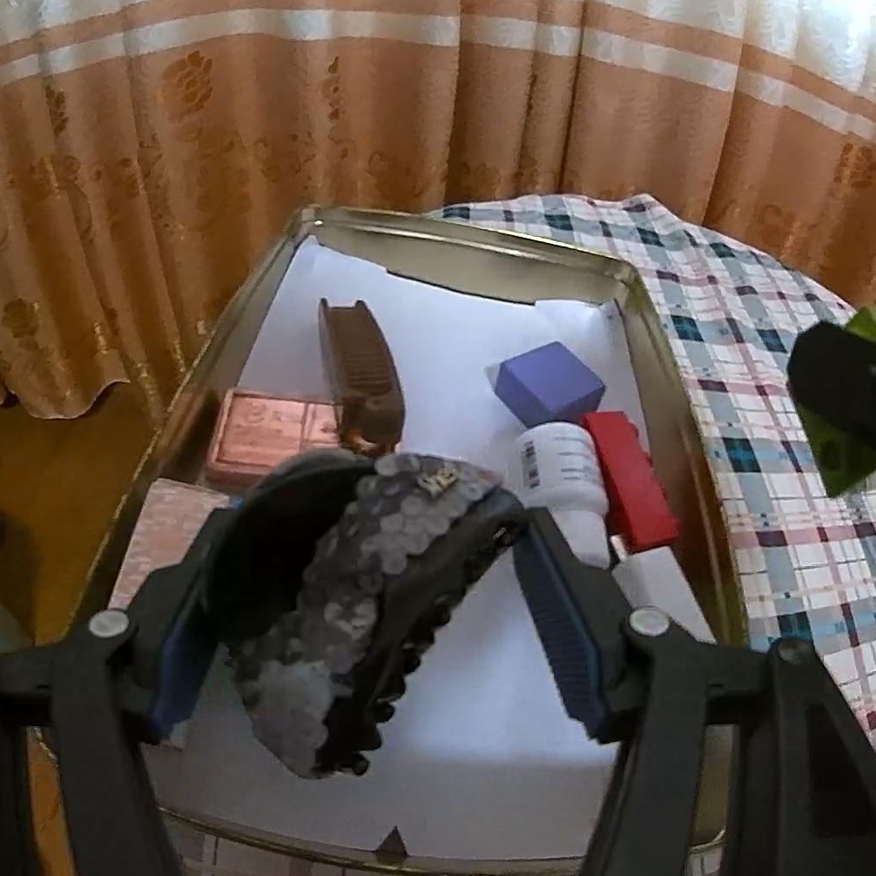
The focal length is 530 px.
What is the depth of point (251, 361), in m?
0.247
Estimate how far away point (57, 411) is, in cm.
94.2
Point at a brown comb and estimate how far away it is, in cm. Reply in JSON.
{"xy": [361, 374], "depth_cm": 20.6}
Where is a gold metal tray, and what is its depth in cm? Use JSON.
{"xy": [444, 252], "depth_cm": 29.9}
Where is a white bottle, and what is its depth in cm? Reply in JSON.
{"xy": [555, 473], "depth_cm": 17.9}
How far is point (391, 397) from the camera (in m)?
0.195
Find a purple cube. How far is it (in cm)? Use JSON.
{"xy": [546, 382], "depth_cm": 23.4}
